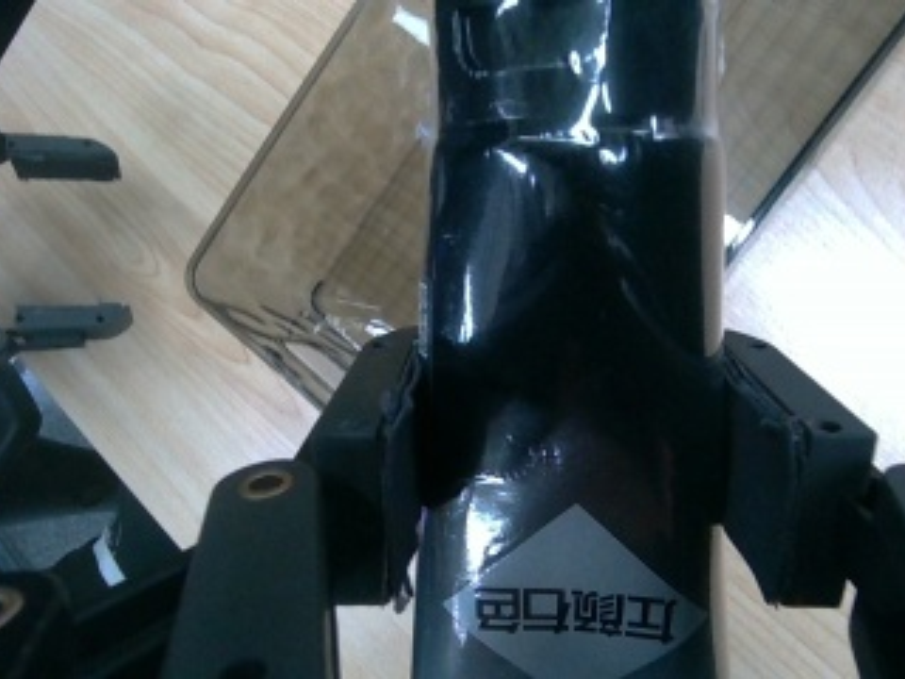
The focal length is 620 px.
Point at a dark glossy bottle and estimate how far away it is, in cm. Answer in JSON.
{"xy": [572, 471], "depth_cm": 7.6}
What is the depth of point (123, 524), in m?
0.422
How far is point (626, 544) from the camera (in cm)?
7.5
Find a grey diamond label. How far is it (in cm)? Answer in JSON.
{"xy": [572, 609], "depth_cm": 7.7}
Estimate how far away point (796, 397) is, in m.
0.077
